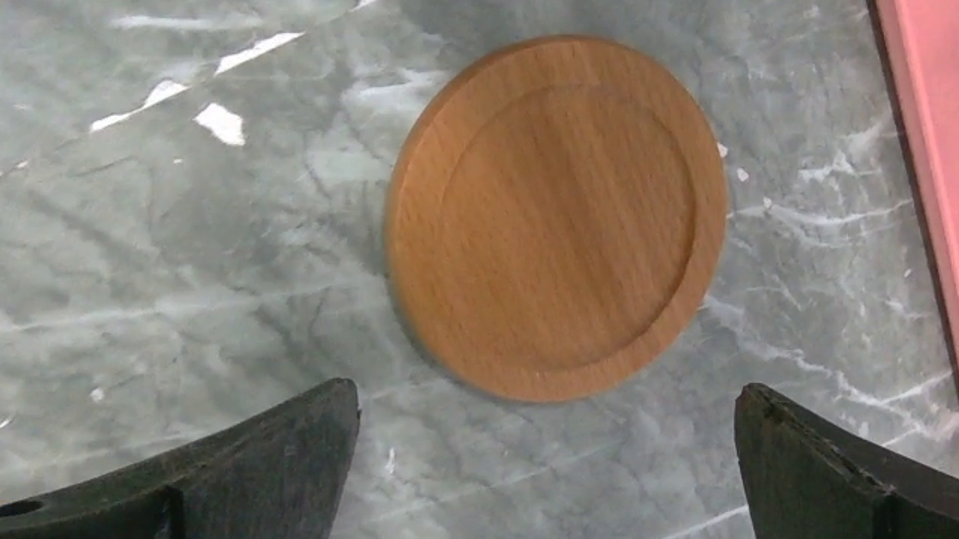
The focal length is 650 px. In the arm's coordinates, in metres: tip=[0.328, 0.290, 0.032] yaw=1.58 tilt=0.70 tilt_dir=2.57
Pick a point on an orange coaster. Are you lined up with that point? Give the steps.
Orange coaster: at (556, 210)
Spot straight below the gripper: (519, 369)
Error right in the image ≈ 0.010 m
Error up in the image ≈ 0.039 m
Image right, in the arm's axes = (cos(yaw), sin(yaw)) = (cos(1.58), sin(1.58)) = (-0.009, 1.000)
Image up, in the arm's axes = (-sin(yaw), cos(yaw)) = (-1.000, -0.009)
Move = error right × image right + error up × image up = 0.010 × (-0.009, 1.000) + 0.039 × (-1.000, -0.009) = (-0.039, 0.010) m
New position = tip + move = (0.328, 0.290) + (-0.039, 0.010) = (0.289, 0.300) m
Distance to move = √((-0.039)² + 0.010²) = 0.040 m
Lined up (within 0.02 m)? 0.040 ≥ 0.02, so no
